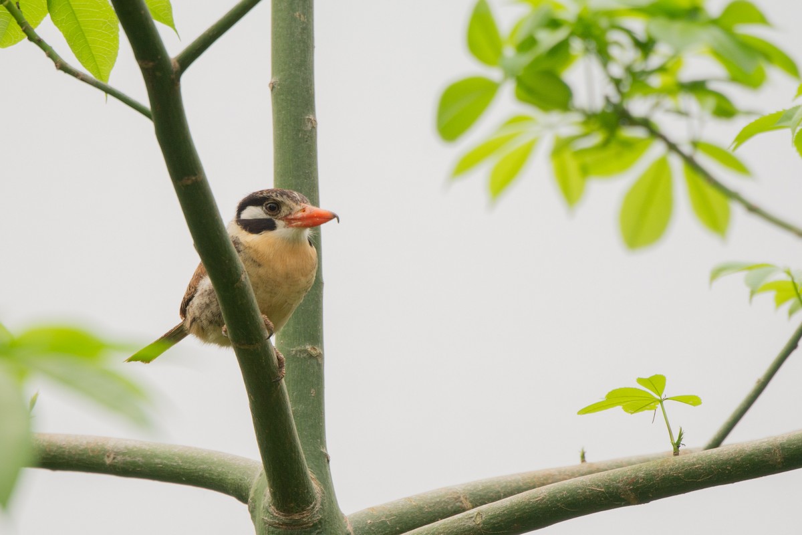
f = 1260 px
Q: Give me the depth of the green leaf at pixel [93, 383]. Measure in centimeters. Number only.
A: 72
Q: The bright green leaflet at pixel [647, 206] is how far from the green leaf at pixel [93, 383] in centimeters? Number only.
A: 50
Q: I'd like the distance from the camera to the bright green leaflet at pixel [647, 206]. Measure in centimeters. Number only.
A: 103
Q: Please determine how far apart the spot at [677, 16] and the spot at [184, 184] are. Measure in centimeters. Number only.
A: 41
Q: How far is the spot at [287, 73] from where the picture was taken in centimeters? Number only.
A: 145
